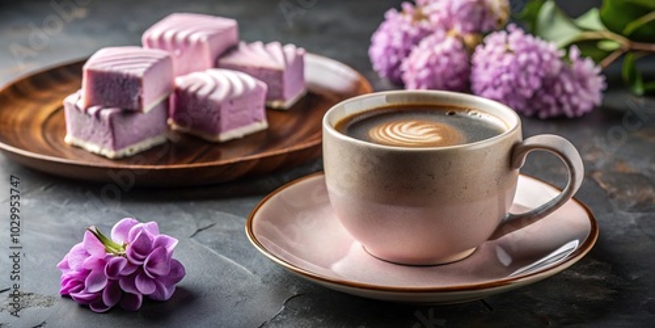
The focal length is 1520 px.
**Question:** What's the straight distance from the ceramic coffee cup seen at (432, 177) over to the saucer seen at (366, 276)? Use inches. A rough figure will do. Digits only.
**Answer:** 2

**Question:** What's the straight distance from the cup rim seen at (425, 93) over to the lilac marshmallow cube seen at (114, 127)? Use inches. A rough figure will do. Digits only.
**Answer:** 8

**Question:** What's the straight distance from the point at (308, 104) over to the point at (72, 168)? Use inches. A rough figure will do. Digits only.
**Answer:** 8

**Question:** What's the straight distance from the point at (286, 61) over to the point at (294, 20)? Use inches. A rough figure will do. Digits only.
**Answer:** 9

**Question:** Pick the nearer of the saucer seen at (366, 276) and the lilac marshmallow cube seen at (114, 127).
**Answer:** saucer

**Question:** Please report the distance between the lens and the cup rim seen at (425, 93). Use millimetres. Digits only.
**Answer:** 709

